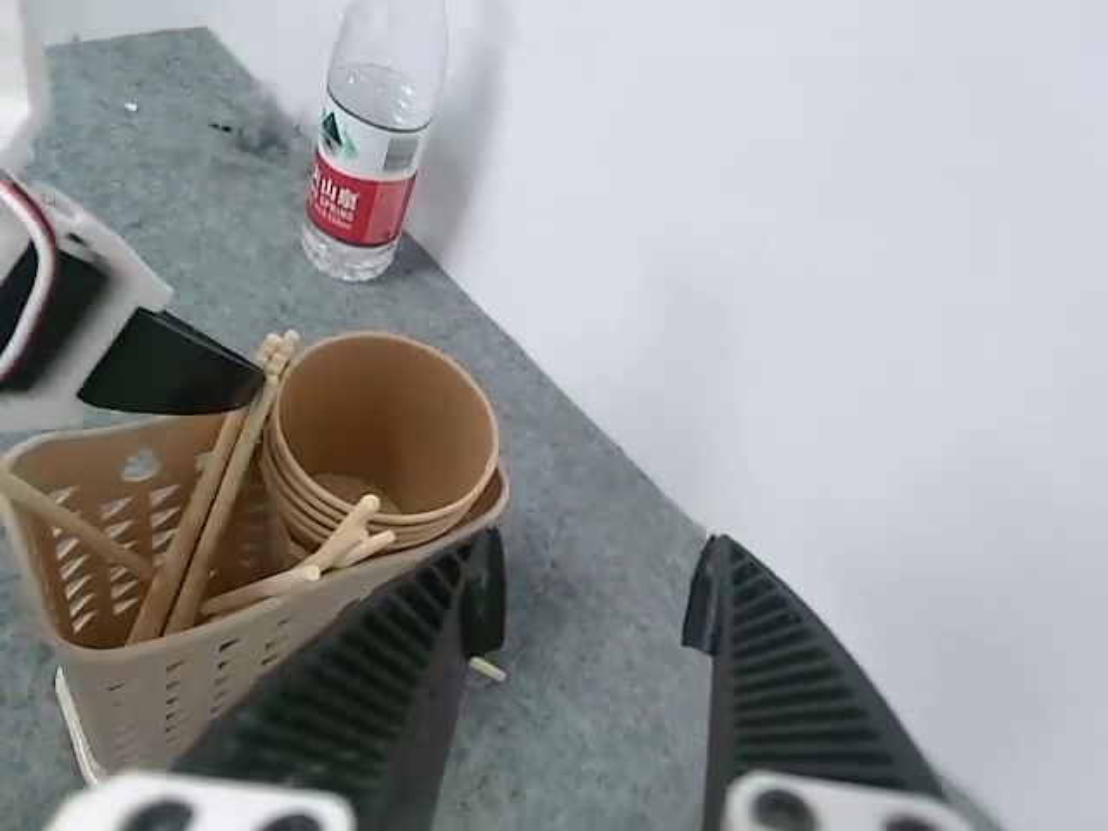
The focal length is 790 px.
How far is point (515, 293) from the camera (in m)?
0.548
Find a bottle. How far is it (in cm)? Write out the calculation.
Position in the image: (367, 149)
Endpoints: (321, 121), (424, 148)
Span in pixels = √((424 - 321)² + (148 - 121)²) = 106 px
Physical span ≈ 6.0 cm
Distance from the camera = focal length · physical span / span in pixels = 790 · 6.0 / 106 = 44.7 cm
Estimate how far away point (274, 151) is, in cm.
58.9
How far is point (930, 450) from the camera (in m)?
0.414
